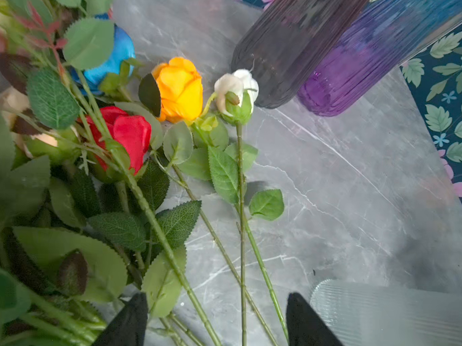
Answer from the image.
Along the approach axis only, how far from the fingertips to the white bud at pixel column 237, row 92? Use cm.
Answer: 18.4 centimeters
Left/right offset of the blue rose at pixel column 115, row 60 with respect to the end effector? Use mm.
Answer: Left by 86 millimeters
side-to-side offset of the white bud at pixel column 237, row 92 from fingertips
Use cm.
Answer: Right by 2.2 centimeters
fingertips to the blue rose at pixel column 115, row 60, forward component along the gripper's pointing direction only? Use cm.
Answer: 15.3 centimeters
